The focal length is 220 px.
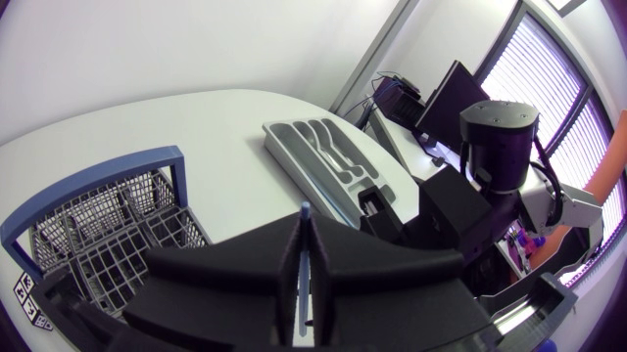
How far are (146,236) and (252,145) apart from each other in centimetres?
38.8

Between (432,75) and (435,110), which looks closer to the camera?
(435,110)

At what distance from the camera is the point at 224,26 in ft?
1.70

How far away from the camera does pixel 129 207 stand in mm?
192

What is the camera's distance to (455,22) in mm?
1387

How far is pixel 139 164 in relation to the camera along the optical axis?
0.14 metres

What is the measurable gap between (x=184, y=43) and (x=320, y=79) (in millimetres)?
764

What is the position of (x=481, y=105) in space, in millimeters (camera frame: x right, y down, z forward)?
(142, -44, 132)

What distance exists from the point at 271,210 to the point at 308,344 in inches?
10.55

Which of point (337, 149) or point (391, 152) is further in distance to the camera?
point (391, 152)

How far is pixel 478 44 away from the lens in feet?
4.33

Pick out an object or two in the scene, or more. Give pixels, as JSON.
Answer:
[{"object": "utensil", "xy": [306, 259]}]

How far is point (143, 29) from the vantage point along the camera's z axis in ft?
1.14

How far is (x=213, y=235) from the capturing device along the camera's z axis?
34.0 centimetres

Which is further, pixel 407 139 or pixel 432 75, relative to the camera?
pixel 432 75

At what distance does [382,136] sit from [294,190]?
0.89 metres

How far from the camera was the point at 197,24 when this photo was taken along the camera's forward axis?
45.2cm

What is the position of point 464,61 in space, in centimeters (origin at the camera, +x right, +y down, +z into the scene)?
(143.6, -88.3, 145.7)
